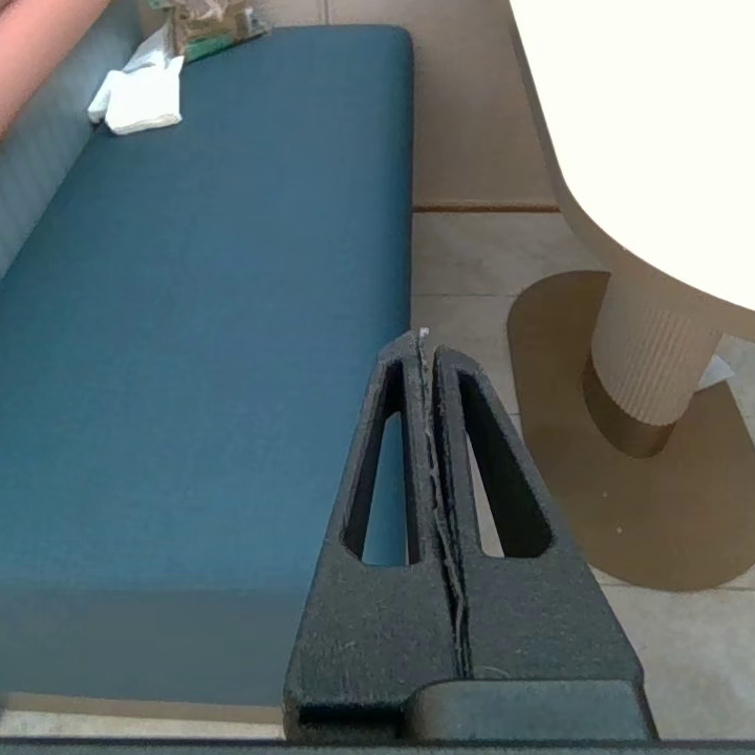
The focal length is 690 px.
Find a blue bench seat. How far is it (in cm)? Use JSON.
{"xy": [158, 346], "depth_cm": 70.3}
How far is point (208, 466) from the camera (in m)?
0.598
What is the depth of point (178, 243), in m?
0.828
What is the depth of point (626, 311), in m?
0.998
